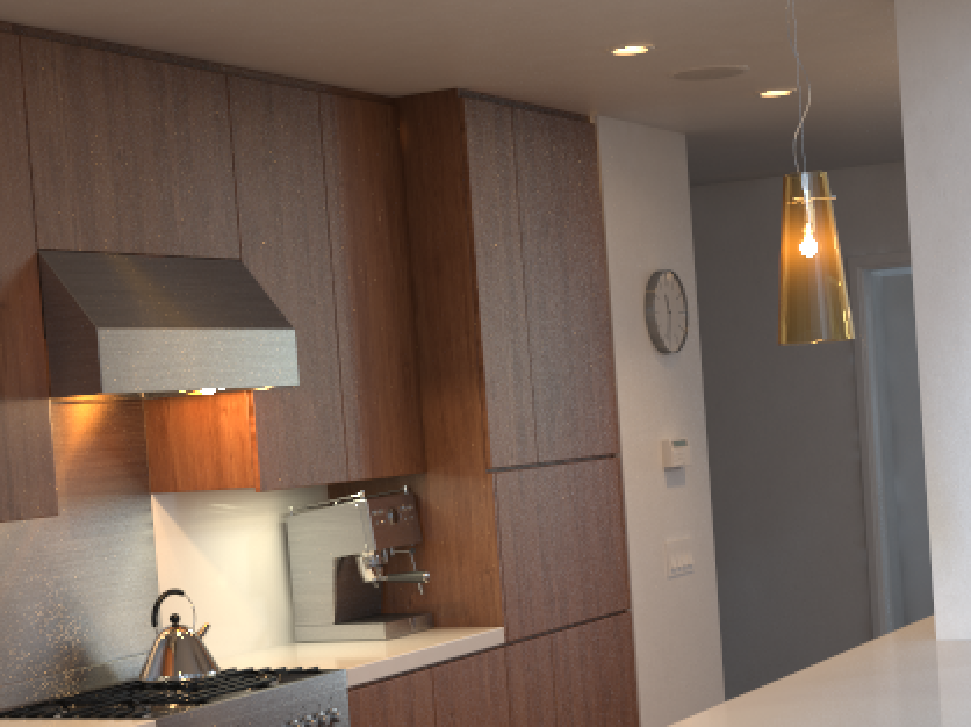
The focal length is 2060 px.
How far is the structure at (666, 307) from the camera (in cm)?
742.7
